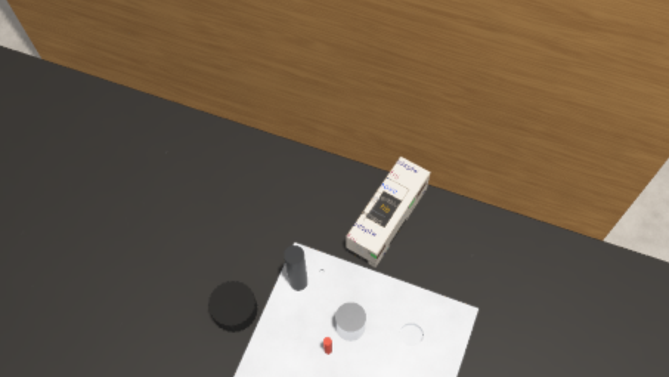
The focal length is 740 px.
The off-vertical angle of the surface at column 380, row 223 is 90°.
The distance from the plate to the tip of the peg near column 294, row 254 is 57 millimetres.
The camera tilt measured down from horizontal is 63°.
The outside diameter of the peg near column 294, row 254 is 15 millimetres.
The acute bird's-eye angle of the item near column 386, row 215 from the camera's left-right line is 58°.
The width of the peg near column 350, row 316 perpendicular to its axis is 23 millimetres.
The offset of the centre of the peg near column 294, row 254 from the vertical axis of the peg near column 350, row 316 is 54 millimetres.
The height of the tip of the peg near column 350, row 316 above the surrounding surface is 25 millimetres.
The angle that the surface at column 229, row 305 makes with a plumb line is 90°.
